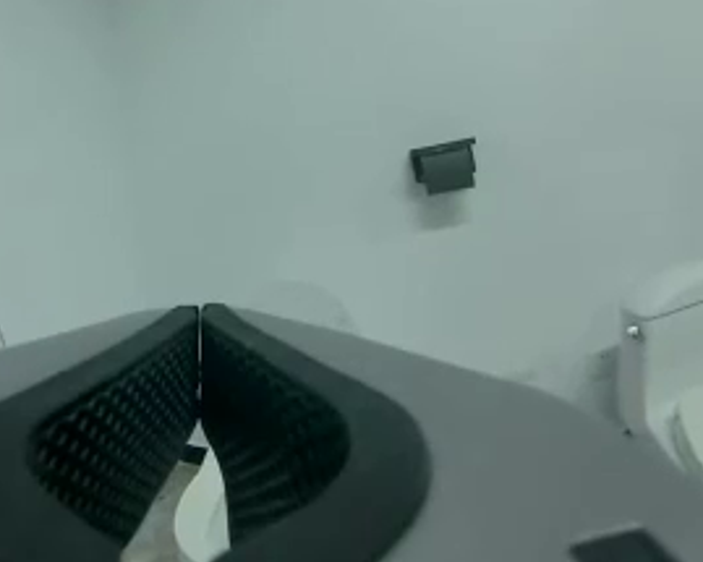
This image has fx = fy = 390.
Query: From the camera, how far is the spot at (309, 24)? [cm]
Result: 107.2 cm
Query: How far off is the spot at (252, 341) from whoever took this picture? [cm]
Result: 9.5 cm
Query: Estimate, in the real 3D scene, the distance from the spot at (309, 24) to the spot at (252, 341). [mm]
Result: 1265 mm
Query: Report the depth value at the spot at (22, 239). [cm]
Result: 83.7 cm
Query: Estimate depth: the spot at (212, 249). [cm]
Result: 133.5 cm
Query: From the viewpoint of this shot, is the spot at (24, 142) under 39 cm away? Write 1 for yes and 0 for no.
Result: 0
